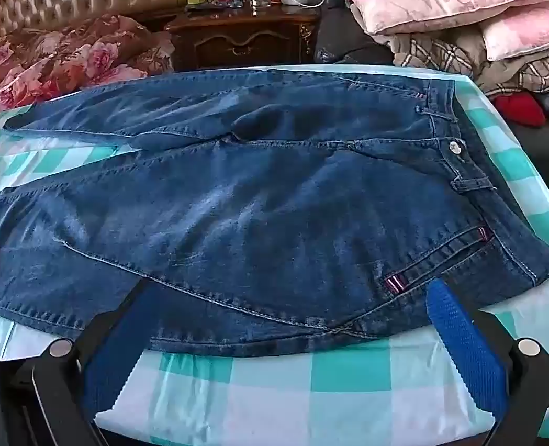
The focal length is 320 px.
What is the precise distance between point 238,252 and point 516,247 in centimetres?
25.5

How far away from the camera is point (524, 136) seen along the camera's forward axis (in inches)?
25.84

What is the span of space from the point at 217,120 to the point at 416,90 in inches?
12.28

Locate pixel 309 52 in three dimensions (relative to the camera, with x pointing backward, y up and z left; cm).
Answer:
(-106.8, 62.6, -12.1)

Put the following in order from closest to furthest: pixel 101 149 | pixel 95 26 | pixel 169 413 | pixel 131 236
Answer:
pixel 169 413 → pixel 131 236 → pixel 101 149 → pixel 95 26

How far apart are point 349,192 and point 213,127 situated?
0.186 metres

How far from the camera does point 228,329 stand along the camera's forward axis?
0.230 meters

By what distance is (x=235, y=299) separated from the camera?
0.808 ft

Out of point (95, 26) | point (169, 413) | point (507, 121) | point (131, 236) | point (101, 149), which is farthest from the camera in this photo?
point (95, 26)

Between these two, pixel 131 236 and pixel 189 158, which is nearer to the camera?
pixel 131 236

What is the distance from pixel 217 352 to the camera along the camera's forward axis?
221mm

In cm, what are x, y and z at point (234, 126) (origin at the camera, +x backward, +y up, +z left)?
(-37.1, 11.4, 4.9)

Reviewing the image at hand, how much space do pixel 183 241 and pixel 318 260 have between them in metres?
0.123

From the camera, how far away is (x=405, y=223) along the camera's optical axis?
272 mm

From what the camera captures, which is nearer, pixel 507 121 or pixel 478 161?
pixel 478 161

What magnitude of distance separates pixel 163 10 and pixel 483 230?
1589 mm

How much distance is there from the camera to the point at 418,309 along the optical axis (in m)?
0.222

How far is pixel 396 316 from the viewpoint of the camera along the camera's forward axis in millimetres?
221

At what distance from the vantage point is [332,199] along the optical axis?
0.299 metres

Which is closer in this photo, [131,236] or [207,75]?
[131,236]

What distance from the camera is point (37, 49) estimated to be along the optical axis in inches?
40.39

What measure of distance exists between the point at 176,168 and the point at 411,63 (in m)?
0.599

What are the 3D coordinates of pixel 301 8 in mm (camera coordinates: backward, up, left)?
(-1051, 827, -95)
